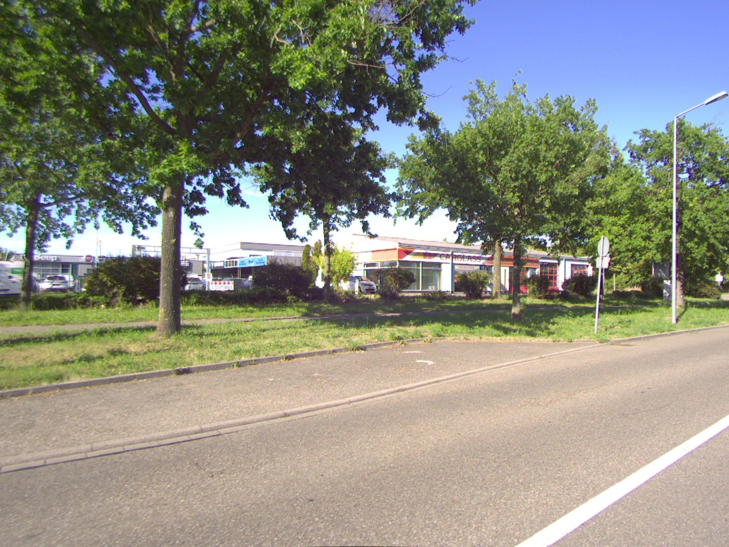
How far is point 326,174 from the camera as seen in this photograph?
1081 centimetres

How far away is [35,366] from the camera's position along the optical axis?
23.2 feet

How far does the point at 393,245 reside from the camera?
37972 millimetres

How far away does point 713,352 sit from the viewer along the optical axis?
10.3 metres

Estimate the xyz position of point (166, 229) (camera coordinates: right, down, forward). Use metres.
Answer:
(-4.42, -0.95, 9.98)

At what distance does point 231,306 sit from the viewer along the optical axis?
1843 centimetres

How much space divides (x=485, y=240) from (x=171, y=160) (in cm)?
2790

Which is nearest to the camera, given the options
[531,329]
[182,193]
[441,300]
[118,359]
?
[118,359]

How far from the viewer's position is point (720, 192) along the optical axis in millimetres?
22121

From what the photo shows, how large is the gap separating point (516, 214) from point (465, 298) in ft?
34.8

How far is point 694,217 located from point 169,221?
2159 centimetres

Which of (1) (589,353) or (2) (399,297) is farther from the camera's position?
(2) (399,297)

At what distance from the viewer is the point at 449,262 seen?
136 feet

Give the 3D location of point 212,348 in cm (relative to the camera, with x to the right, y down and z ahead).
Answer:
(-306, 144, 897)

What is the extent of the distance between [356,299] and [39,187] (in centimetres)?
1379

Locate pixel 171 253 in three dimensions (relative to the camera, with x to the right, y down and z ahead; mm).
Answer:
(-4320, -440, 10035)

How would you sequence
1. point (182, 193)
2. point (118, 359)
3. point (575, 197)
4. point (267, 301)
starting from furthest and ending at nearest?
1. point (267, 301)
2. point (575, 197)
3. point (182, 193)
4. point (118, 359)

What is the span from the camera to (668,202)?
20.4m

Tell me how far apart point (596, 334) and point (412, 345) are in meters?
6.09

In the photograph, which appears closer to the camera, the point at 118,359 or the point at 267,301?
the point at 118,359

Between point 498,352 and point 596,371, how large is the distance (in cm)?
245

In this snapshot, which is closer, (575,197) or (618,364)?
(618,364)

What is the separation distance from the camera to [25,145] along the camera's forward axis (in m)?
12.8
